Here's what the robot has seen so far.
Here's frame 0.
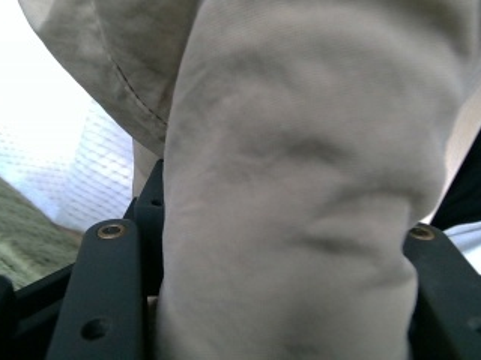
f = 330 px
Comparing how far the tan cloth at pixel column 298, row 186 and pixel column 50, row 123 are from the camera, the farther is pixel column 50, row 123.
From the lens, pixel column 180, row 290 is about 6.1 cm away.
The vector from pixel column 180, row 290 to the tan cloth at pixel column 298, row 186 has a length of 2.9 cm.
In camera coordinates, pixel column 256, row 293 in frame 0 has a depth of 5.6 cm.
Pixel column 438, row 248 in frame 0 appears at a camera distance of 7.7 cm.
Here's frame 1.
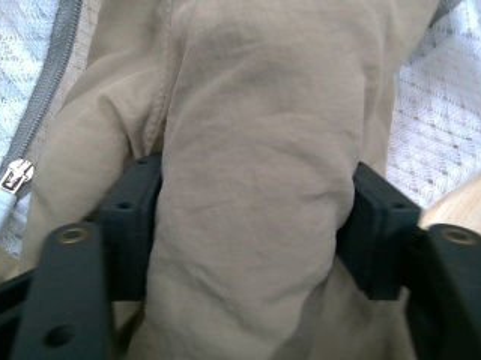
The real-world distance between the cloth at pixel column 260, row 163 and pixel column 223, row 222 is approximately 1.6 cm.
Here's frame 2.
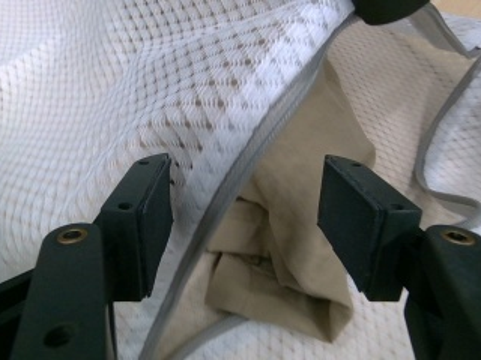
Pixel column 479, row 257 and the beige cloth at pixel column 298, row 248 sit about 7.3 cm from each other.
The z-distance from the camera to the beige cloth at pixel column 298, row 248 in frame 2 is 13.3 cm.
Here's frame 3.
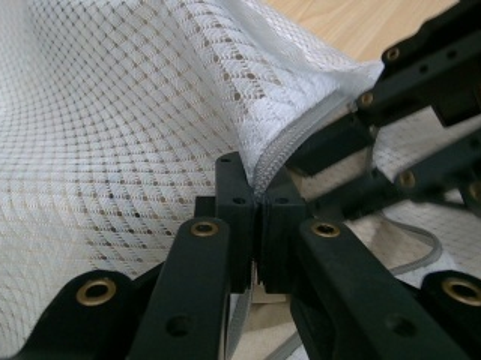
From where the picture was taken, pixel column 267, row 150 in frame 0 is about 5.8 cm away.
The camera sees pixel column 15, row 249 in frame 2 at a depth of 14.5 cm.
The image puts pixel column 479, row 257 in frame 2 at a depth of 6.5 cm.
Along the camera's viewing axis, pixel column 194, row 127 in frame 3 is 15.3 cm out.
